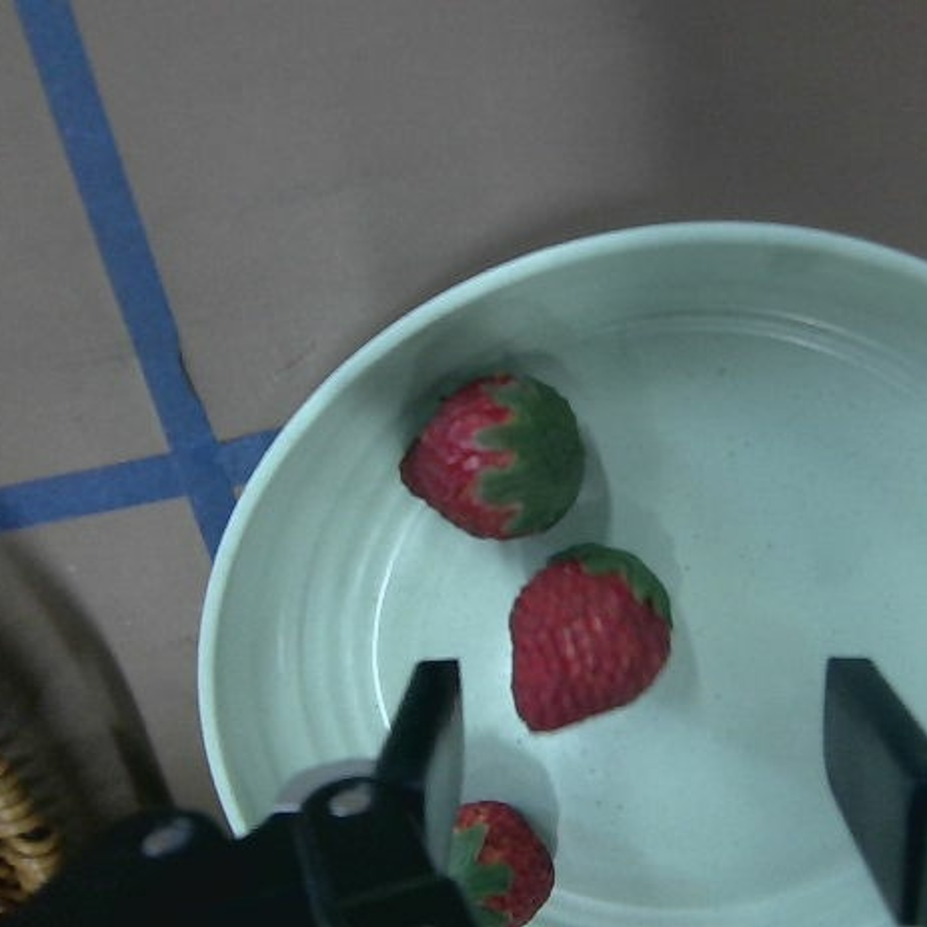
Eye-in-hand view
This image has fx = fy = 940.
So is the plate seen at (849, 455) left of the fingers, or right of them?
Should be right.

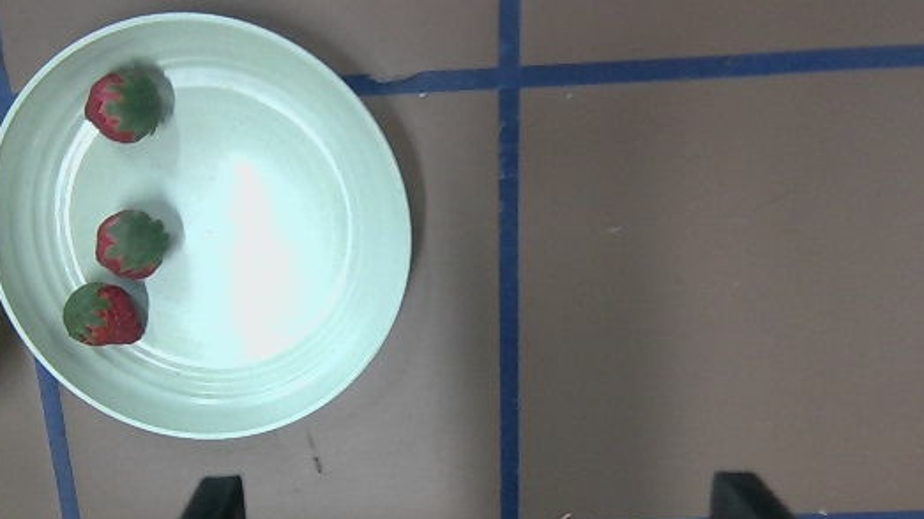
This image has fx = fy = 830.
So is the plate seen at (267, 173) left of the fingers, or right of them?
Should be left.

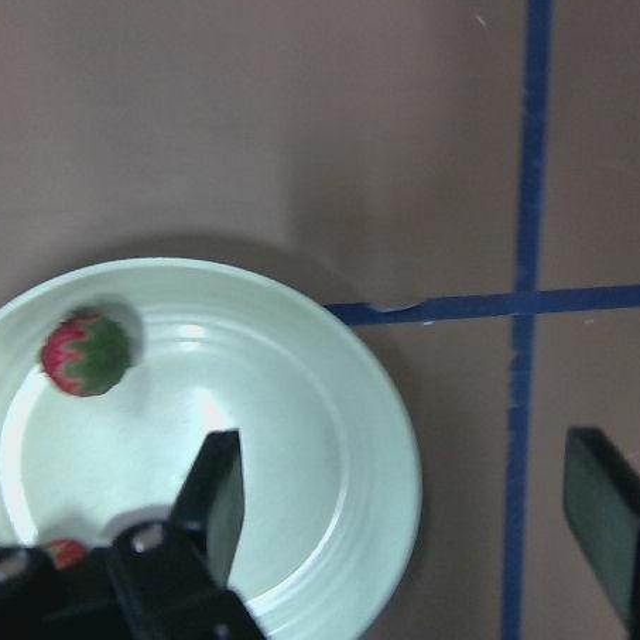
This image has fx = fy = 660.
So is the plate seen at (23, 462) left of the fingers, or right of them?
Should be left.

